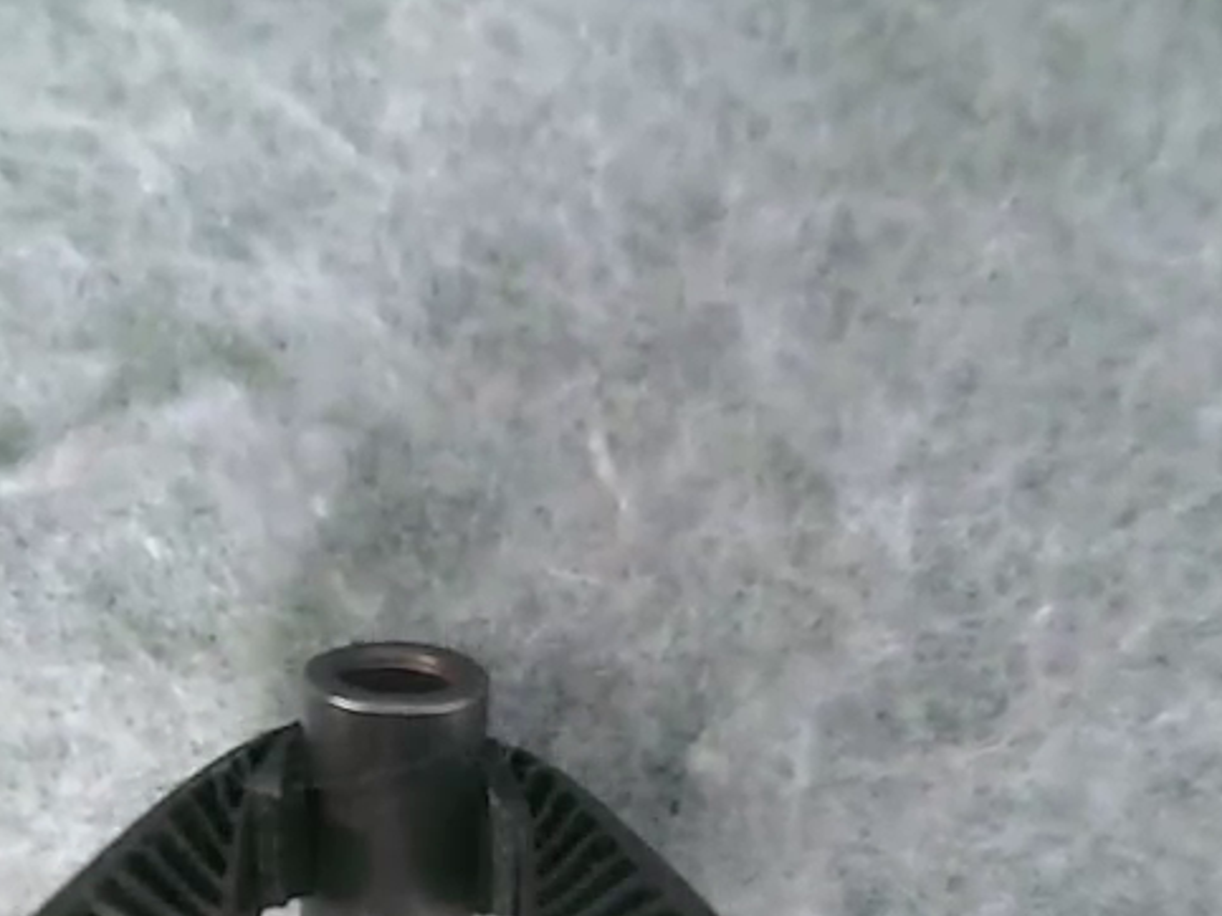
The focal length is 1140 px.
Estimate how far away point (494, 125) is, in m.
0.11
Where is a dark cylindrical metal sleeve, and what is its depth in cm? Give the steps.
Position in the image: (398, 712)
Endpoints: (315, 831), (480, 833)
Apparent size = sqrt((480 - 315)^2 + (833 - 831)^2) = 165 px
Real size ≈ 1.6 cm
Depth = focal length * real size / apparent size = 1140 * 1.6 / 165 = 11.1 cm
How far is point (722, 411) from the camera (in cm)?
11.3
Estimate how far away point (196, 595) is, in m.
0.12
